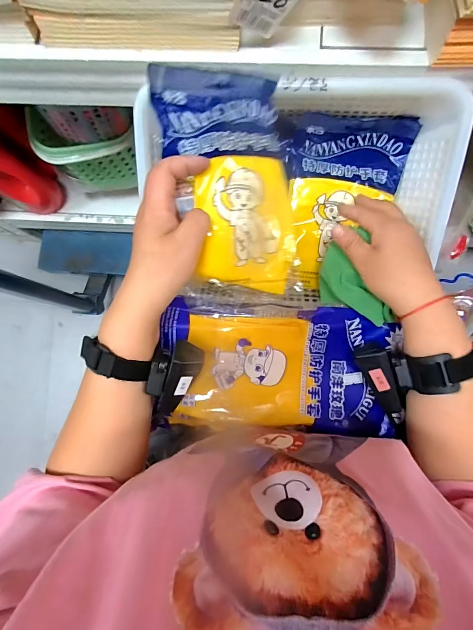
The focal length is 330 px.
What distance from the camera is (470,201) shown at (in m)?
0.600

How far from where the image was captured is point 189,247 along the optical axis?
11.23 inches

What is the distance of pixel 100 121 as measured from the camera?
0.498m

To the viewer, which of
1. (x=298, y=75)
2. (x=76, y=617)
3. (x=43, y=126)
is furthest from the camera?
(x=43, y=126)

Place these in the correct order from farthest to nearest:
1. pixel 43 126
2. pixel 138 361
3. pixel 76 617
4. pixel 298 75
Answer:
pixel 43 126 → pixel 298 75 → pixel 138 361 → pixel 76 617

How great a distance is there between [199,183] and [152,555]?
28.1 centimetres

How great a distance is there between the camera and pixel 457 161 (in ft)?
1.100

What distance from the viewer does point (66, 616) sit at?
0.510ft

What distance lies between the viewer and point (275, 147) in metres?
0.336

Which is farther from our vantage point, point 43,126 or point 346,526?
point 43,126

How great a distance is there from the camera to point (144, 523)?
0.195 m

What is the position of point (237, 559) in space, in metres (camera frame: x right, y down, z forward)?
(0.001, 0.136, 0.183)

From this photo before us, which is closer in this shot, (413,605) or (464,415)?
(413,605)

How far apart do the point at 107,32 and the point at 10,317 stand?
966mm

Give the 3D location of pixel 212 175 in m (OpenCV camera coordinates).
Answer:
(-0.022, -0.129, 0.305)

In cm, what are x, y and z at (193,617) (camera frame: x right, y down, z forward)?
(-2.1, 14.9, 16.3)

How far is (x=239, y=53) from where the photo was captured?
0.316 meters

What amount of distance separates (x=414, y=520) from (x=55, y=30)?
1.615 feet

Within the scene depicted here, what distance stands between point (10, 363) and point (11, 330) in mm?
105

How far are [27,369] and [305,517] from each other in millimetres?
1117

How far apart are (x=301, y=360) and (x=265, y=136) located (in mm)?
234

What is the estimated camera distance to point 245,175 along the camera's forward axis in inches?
12.51

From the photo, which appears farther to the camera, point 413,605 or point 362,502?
point 362,502
